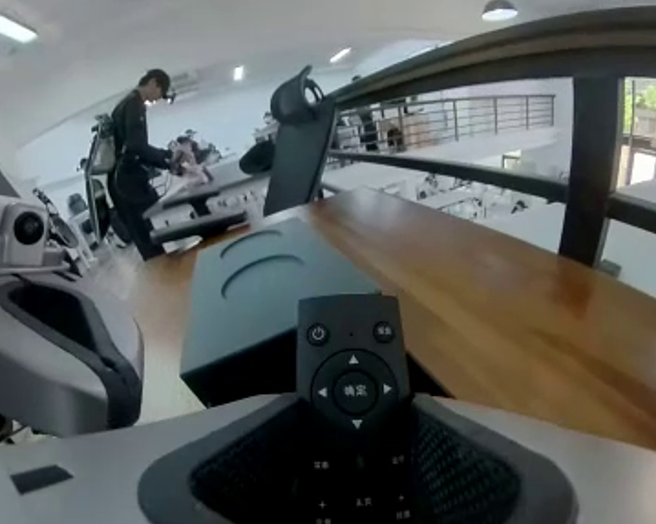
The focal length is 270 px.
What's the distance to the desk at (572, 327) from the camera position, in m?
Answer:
0.179
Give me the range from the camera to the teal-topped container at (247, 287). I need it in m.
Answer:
0.241
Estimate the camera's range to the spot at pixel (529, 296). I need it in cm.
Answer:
22.7
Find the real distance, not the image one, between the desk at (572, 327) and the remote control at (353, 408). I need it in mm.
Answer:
214
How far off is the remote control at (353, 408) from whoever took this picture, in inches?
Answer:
3.7
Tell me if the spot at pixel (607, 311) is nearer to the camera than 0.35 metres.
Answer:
Yes
